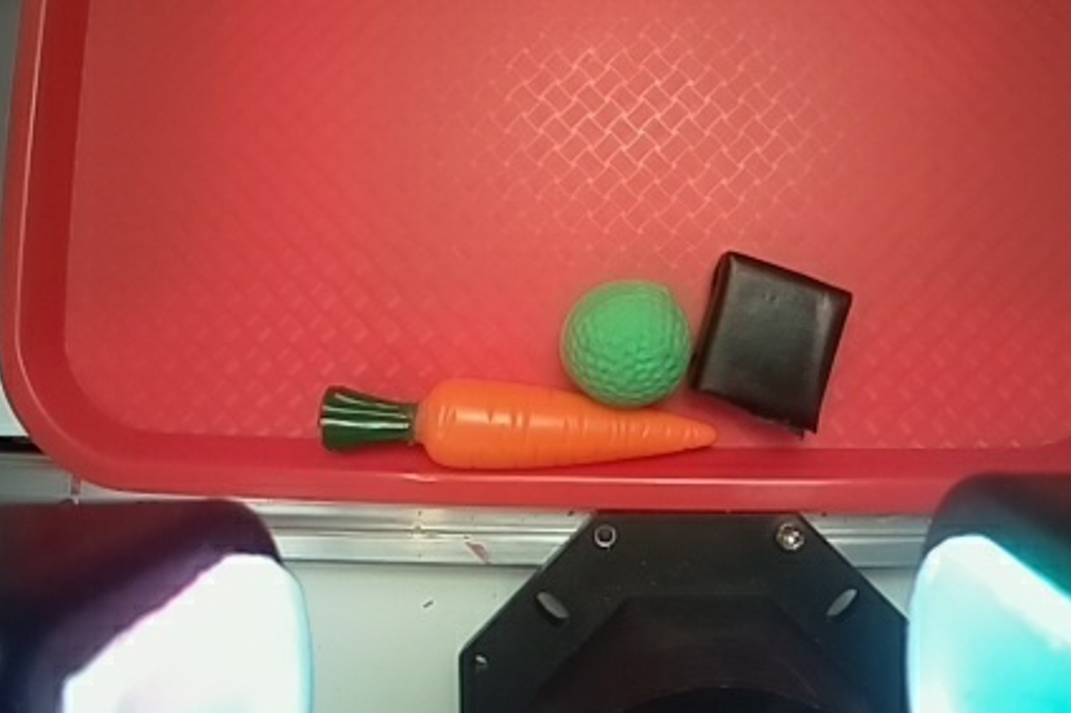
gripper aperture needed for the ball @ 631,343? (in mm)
43 mm

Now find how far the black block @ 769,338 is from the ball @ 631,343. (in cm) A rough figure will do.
5 cm

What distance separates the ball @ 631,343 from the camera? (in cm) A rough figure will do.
27 cm

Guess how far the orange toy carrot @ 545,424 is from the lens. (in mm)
267 mm

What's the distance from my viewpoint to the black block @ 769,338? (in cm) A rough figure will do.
27 cm

